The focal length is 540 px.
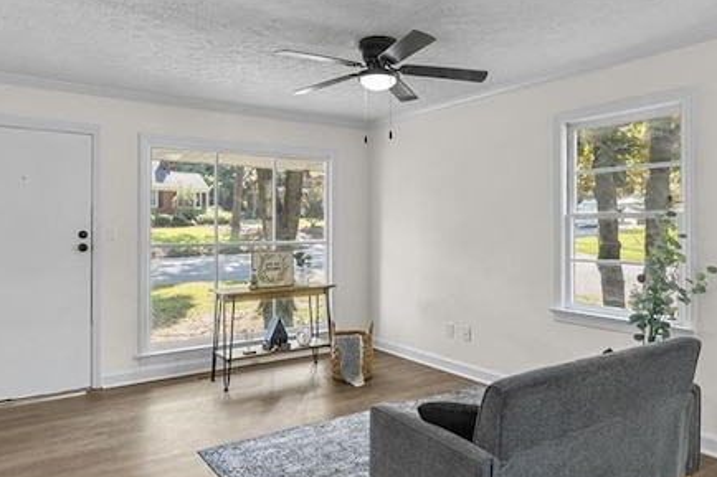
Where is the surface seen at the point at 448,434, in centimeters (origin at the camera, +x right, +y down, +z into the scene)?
(32, 70, 192)

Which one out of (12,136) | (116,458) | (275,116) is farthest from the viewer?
(275,116)

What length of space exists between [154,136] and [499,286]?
10.5ft

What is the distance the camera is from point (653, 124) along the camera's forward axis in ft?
11.5

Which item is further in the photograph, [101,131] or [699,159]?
[101,131]

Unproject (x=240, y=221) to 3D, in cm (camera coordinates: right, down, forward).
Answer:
(-114, -16, 520)

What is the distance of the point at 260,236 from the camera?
17.5 ft

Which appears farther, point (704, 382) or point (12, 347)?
point (12, 347)

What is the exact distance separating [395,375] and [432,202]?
5.40 feet

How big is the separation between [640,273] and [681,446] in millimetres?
1471

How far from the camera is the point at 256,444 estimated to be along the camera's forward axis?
3.25 metres

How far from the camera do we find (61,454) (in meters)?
3.15

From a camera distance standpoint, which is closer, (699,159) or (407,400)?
(699,159)

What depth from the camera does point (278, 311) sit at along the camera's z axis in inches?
214

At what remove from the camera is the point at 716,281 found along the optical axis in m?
3.12

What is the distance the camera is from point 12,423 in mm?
3654

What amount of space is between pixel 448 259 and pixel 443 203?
523mm

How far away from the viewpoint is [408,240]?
5.42m

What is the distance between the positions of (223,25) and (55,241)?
2.34 m

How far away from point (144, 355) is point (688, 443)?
398 centimetres

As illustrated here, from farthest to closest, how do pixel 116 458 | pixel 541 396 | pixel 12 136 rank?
pixel 12 136 > pixel 116 458 > pixel 541 396

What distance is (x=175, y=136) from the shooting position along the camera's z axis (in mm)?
4764

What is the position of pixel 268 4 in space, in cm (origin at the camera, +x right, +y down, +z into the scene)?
(-46, -120, 274)
